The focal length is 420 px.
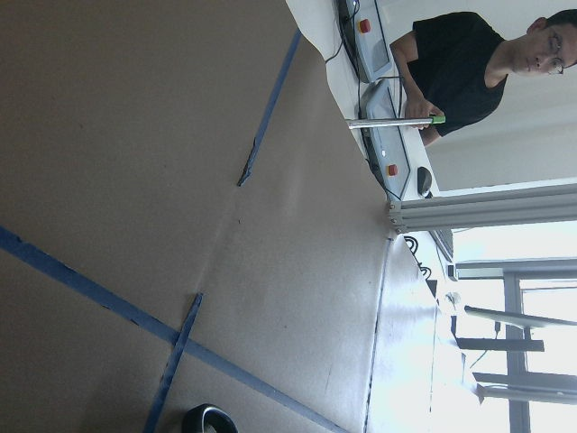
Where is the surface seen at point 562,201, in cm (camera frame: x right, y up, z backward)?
(41.0, 2.5, -62.5)

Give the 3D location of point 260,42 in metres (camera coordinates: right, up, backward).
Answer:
(-0.030, 0.184, -0.438)

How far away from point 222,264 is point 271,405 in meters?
0.15

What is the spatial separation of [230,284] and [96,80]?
189 millimetres

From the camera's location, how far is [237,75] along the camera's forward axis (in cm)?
39.9

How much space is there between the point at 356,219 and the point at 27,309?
1.554 feet

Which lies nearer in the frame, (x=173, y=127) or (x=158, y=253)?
(x=158, y=253)

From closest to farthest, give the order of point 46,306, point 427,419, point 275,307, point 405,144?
point 46,306 < point 275,307 < point 427,419 < point 405,144

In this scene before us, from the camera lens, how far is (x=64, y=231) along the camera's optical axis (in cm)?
24.0

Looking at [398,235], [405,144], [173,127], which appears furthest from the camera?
[405,144]

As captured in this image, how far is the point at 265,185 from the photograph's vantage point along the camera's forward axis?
42.5 centimetres

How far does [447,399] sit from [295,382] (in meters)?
0.75

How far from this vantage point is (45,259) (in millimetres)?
230

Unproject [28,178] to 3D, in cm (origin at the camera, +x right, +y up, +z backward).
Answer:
(-14.1, 2.2, -22.6)

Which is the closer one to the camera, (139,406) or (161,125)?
(139,406)

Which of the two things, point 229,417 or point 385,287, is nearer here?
point 229,417

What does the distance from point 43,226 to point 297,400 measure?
317mm

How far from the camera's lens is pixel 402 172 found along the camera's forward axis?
120.5cm

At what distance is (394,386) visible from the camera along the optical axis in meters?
0.70

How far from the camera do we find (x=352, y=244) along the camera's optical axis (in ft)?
2.00

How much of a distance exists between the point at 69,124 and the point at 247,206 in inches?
7.05

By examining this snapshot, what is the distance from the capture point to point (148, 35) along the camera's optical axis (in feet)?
1.01

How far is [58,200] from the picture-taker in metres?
0.24
